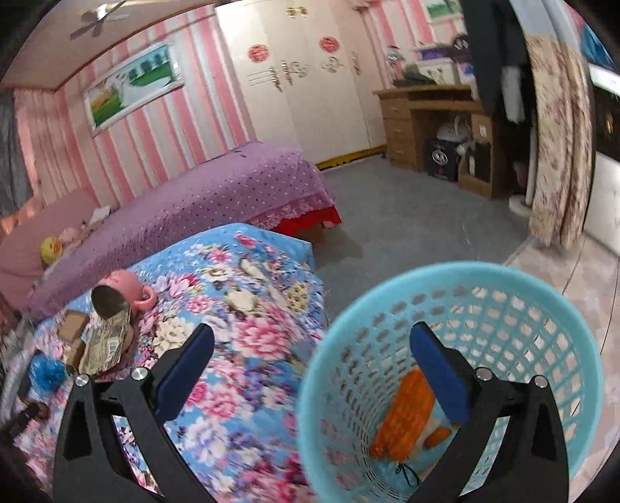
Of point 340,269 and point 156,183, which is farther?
point 156,183

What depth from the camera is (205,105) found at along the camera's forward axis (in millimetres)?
2158

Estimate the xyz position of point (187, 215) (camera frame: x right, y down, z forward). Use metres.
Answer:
(-0.494, -0.157, 0.864)

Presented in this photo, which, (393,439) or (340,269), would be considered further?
(340,269)

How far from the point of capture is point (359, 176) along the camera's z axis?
78.40 inches

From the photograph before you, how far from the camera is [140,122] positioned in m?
1.929

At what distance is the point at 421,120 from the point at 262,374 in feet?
6.561

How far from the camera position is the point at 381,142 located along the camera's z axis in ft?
8.032

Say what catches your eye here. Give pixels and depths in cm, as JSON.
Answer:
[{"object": "wooden desk", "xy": [433, 124], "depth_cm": 154.3}, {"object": "orange wrapper", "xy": [406, 414], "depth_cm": 24.6}, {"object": "turquoise basket", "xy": [504, 282], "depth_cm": 17.3}]

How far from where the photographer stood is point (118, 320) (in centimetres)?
22.6

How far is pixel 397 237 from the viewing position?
1129 mm

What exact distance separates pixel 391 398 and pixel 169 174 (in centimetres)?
297.8

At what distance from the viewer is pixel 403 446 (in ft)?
0.711

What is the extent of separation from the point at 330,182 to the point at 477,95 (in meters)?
1.408

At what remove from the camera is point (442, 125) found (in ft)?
4.968

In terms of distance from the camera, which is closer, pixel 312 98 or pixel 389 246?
pixel 389 246

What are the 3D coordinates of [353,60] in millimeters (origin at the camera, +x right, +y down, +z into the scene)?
(463, -2084, 1911)

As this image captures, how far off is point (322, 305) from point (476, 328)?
0.733 ft
